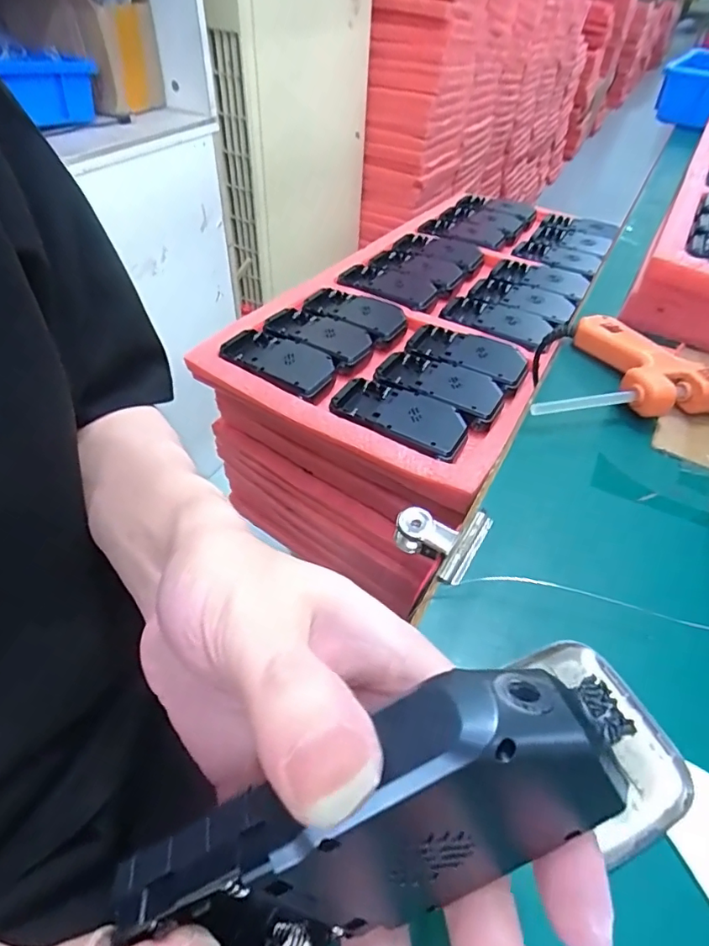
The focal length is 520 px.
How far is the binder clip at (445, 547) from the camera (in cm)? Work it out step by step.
Opposite edges: (395, 525), (491, 525)
Physical span ≈ 5.3 cm
Span in the image = 491 − 395 = 96 px
Depth = focal length × physical span ÷ span in the image = 520 × 5.3 ÷ 96 = 28.7 cm
